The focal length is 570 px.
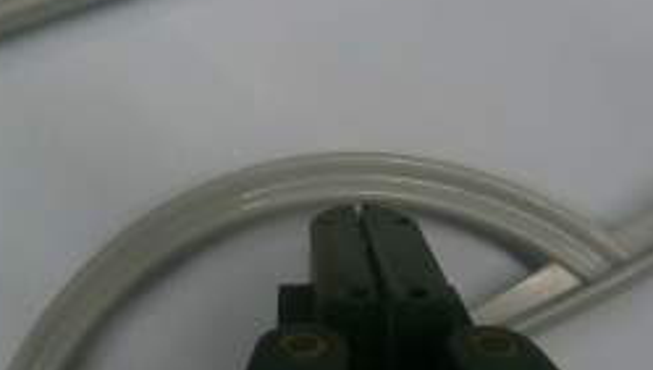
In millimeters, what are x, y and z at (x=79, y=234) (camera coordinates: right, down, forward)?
(-70, 14, 158)

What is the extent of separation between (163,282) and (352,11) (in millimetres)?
95

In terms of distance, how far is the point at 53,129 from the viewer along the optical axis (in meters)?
0.161

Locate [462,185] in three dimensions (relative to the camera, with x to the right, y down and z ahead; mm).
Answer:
(37, 0, 158)

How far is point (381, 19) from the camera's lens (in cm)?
17.2

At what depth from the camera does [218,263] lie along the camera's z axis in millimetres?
159

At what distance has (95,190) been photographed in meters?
0.160

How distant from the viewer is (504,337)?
0.080m

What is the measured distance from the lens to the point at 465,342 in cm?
7.8

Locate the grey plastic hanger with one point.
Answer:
(276,187)

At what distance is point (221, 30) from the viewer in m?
0.168

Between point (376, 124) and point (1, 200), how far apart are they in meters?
0.109

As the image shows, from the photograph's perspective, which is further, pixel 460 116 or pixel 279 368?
pixel 460 116

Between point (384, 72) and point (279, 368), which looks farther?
point (384, 72)

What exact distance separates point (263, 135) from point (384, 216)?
5.3 centimetres

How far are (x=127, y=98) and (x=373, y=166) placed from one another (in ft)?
0.240

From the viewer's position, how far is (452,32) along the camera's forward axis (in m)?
0.173

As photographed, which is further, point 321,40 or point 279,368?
point 321,40
